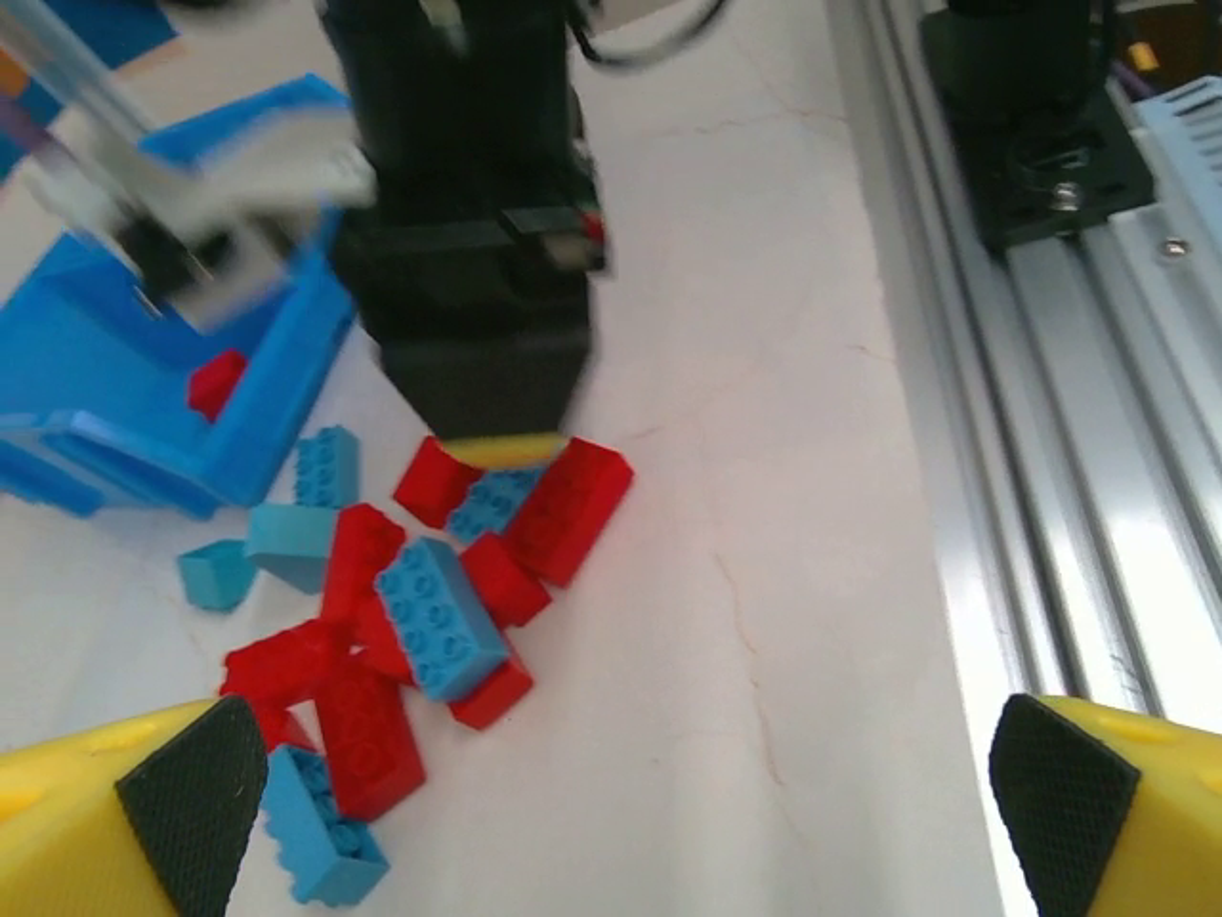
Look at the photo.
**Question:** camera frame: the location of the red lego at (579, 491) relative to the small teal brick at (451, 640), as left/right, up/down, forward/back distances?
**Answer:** 1.9 inches to the right, 2.2 inches up, 1.7 inches forward

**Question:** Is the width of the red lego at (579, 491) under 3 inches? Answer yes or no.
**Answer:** yes

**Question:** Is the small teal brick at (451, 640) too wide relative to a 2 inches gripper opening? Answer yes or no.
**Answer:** no

